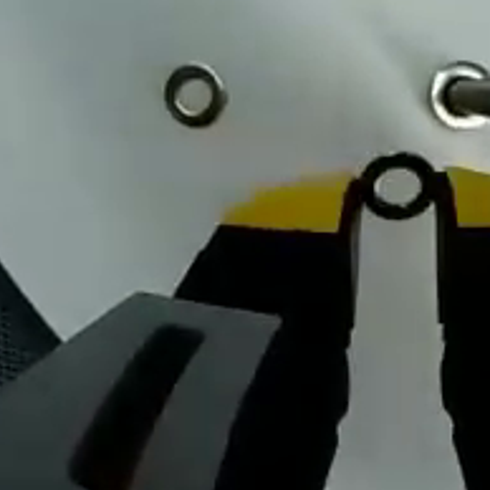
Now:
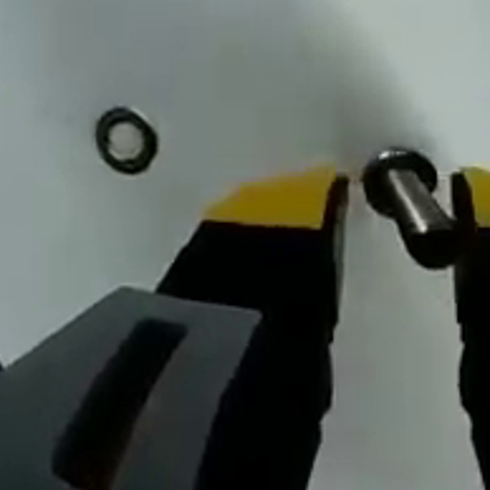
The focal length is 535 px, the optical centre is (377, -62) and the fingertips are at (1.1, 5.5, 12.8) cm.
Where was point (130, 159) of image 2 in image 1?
[199, 113]
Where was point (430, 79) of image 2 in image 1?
[467, 25]
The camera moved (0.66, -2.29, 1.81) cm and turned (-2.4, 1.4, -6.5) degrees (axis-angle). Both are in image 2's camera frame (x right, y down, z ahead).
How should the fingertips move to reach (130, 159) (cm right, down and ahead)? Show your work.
In image 1: (199, 113)
Lens distortion: too large to triangulate
Depth by eye ≈ 13.0 cm
Right of the camera ≈ -7.0 cm
Down from the camera ≈ 6.3 cm
From the fingertips = (right, down, depth) − fingertips = (-7.0, 6.3, 13.0) − (1.1, 5.5, 12.8) = (-8.1, 0.8, 0.2) cm
Would the fingertips close on that exact spot? no
